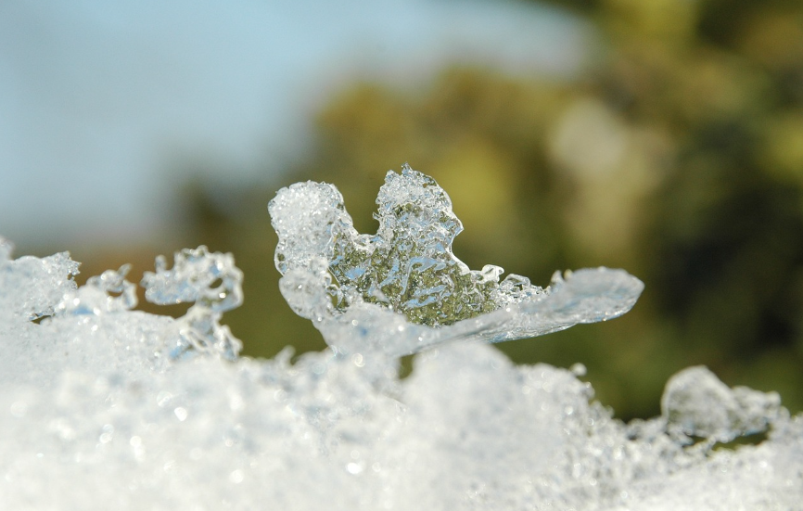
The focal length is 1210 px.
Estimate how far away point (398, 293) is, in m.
0.160
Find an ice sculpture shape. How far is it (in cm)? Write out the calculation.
Location: (418, 274)
Edge pixels: (279, 240), (627, 310)
Apparent size = √((627 − 279)² + (310 − 240)²) = 355 px
True size ≈ 4.6 cm
Distance = focal length × true size ÷ apparent size = 1210 × 4.6 ÷ 355 = 15.7 cm
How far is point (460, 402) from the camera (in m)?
0.130
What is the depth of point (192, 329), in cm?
13.5
